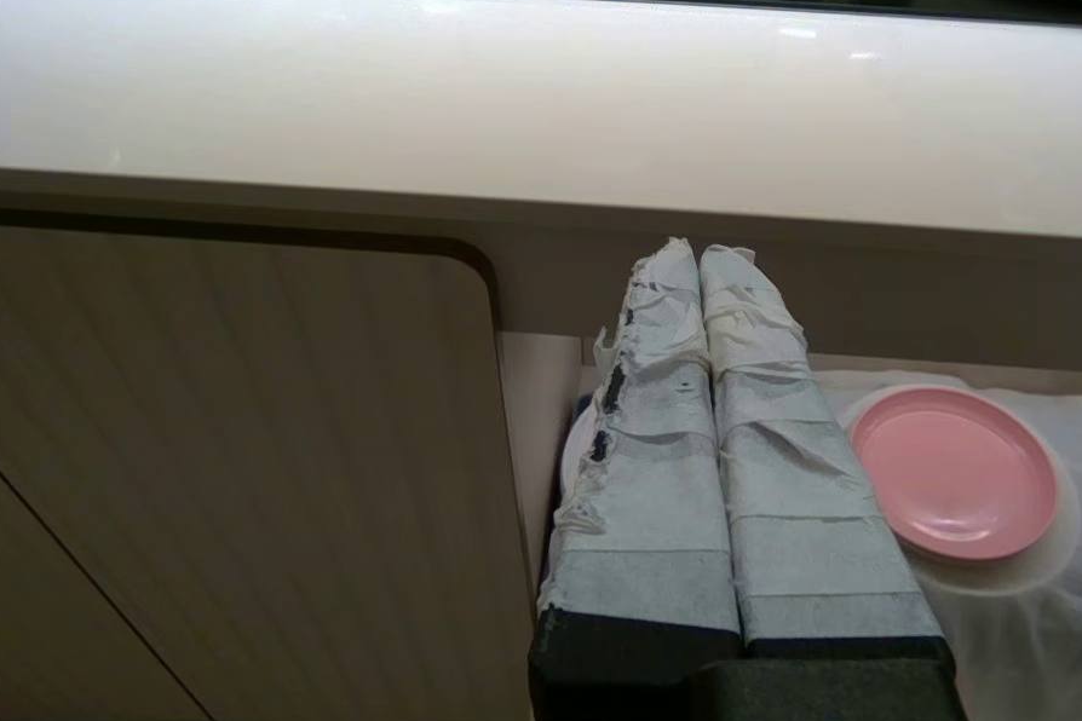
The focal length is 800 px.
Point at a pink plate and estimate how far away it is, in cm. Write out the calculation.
Position in the image: (955, 460)
Edge pixels: (924, 388), (996, 558)
Apparent span = sqrt((996 - 924)^2 + (558 - 388)^2) = 185 px
Physical span ≈ 19.4 cm
Depth = focal length * physical span / apparent span = 800 * 19.4 / 185 = 83.9 cm
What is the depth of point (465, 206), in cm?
42.0
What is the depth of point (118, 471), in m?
0.60
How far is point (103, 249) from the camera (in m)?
0.45
